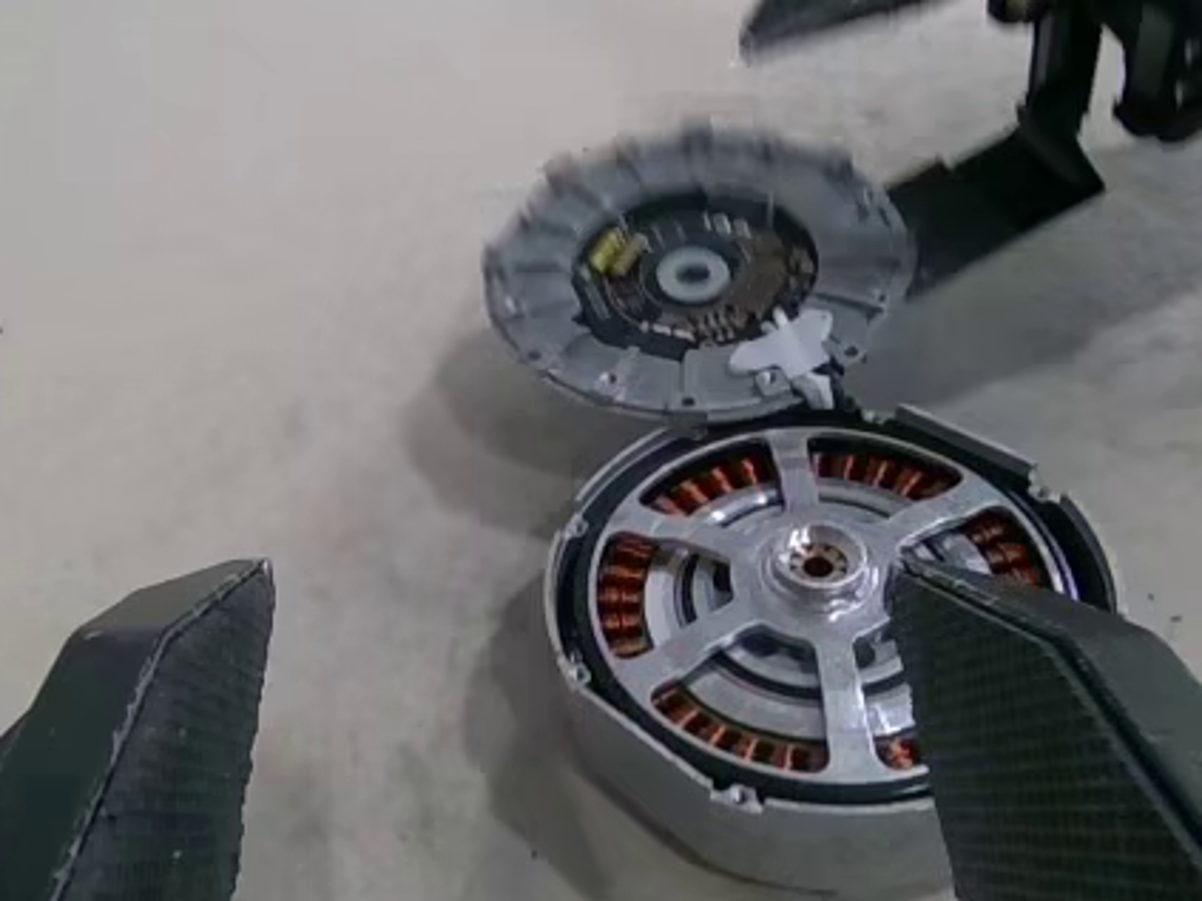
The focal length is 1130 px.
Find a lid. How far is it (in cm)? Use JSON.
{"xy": [697, 274], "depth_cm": 23.2}
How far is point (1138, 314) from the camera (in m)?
0.261
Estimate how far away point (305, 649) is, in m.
0.227
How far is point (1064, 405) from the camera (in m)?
0.243
